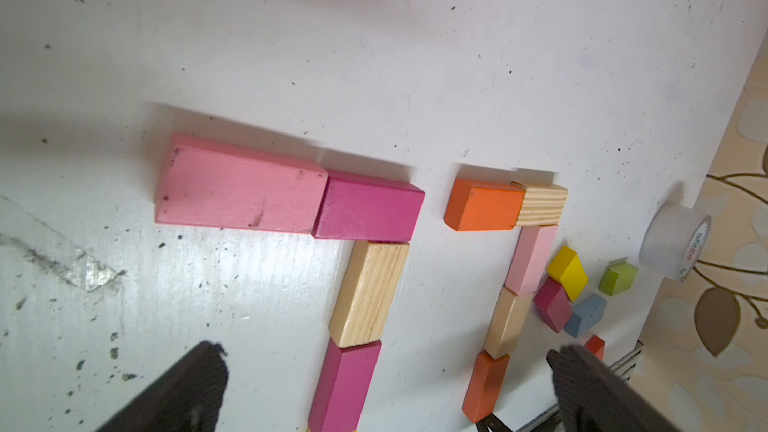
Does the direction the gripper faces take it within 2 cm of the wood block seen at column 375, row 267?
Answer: no
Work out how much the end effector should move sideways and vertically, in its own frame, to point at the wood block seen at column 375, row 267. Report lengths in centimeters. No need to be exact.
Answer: The alignment correction needed for the wood block seen at column 375, row 267 in the gripper's frame is 1 cm left and 4 cm down.
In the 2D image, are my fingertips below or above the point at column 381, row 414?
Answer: In the 2D image, the fingertips are above the point at column 381, row 414.
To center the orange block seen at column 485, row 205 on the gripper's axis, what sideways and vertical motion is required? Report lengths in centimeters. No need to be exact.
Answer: The sideways and vertical offset from the gripper's axis to the orange block seen at column 485, row 205 is 6 cm right and 4 cm down.
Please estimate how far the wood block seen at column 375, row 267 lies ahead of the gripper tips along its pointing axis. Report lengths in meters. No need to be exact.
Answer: Around 0.08 m forward.
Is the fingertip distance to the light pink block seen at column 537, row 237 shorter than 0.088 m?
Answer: no
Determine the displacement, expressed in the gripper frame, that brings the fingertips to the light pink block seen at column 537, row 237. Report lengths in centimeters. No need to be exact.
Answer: Move 12 cm right, 9 cm down and 16 cm forward.
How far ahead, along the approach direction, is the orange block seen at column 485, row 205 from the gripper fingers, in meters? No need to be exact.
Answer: I'd say 0.13 m.
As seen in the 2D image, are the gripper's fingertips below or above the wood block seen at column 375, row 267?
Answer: In the 2D image, the gripper's fingertips are below the wood block seen at column 375, row 267.
